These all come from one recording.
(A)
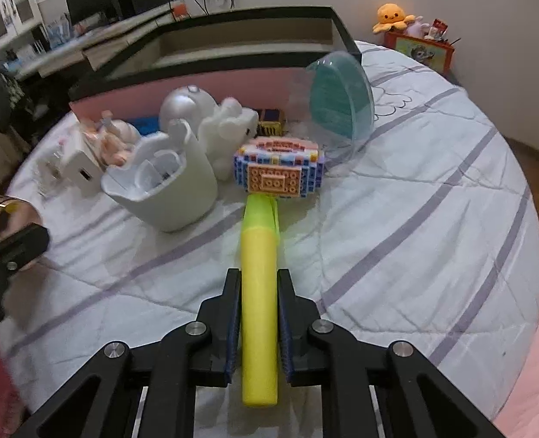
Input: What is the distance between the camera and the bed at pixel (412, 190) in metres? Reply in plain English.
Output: From the viewpoint of this photo, the bed at pixel (412, 190) is 0.145 m away.
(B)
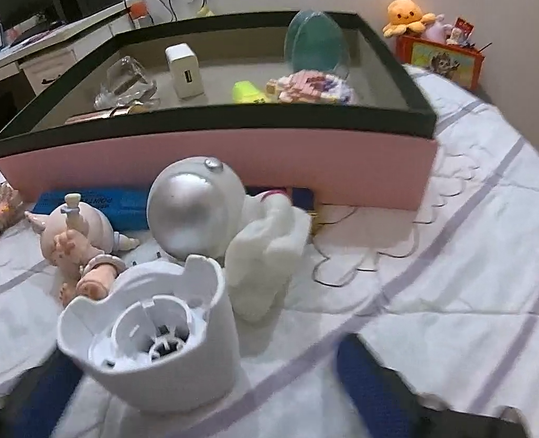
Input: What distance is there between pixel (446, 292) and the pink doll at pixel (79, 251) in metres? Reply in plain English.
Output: The Euclidean distance from pixel (446, 292) to the pink doll at pixel (79, 251) measures 0.167 m.
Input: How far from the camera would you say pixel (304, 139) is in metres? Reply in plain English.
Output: The range from the camera to pixel (304, 139) is 0.148 m.
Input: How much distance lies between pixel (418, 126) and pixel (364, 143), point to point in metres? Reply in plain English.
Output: Between pixel (418, 126) and pixel (364, 143), the distance is 0.028 m.
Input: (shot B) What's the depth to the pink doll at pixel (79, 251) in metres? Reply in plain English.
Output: The z-distance from the camera to the pink doll at pixel (79, 251) is 0.122 m.
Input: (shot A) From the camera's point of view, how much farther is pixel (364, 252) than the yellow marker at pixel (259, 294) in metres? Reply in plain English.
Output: The distance from the camera to pixel (364, 252) minus the distance to the yellow marker at pixel (259, 294) comes out to 0.031 m.
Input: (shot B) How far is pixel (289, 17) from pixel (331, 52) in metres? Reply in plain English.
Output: Measured in 3D, the distance from pixel (289, 17) to pixel (331, 52) is 0.077 m.
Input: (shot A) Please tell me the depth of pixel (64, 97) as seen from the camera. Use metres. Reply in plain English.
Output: The distance from the camera to pixel (64, 97) is 1.305 m.
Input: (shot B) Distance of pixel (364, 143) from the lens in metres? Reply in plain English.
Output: Pixel (364, 143) has a depth from the camera of 0.146 m.
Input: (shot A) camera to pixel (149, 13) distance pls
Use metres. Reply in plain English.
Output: Along the camera's viewing axis, pixel (149, 13) is 0.891 m out.
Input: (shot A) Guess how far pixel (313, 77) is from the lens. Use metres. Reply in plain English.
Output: The distance from the camera to pixel (313, 77) is 0.137 m.
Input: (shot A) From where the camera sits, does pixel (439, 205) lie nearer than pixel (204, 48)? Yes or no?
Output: Yes.
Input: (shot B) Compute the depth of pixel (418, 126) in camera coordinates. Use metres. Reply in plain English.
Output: Relative to the camera, pixel (418, 126) sits at a depth of 0.136 m.
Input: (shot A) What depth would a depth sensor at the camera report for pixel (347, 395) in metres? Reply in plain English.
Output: Looking through the camera, pixel (347, 395) is about 0.050 m away.
